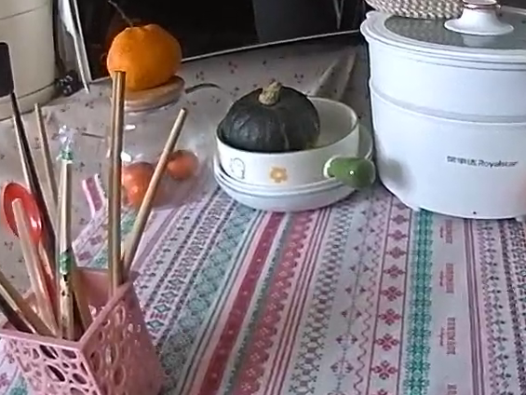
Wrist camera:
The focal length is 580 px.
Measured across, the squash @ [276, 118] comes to 96 mm.
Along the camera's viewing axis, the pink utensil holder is 324 mm out.
